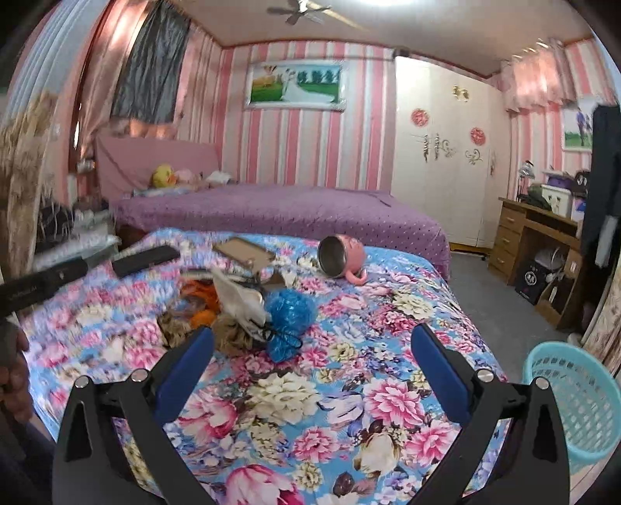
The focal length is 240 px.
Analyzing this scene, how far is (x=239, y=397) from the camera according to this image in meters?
0.18

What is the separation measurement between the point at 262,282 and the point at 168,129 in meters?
2.42

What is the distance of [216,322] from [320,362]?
0.388ft

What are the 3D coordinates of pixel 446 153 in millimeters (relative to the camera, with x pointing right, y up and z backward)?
(1445, 1086, -2098)

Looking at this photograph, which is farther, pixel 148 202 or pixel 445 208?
pixel 445 208

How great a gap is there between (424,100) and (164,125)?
2.64m

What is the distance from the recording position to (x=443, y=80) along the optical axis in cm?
182.1

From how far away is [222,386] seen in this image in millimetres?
189

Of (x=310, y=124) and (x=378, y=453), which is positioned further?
(x=310, y=124)

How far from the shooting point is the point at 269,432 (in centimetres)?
15.1

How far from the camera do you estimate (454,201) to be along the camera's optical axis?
224.1 centimetres

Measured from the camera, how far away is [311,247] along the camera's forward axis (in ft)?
1.76

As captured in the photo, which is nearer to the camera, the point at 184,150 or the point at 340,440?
the point at 340,440

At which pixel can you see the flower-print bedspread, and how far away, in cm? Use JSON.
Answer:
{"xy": [349, 388], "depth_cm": 20.2}

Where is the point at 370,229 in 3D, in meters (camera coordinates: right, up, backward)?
(0.271, 0.118, -1.073)

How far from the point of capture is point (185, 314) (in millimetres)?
272

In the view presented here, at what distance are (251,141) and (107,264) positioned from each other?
2.90 m

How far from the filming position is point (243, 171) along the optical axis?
296.9cm
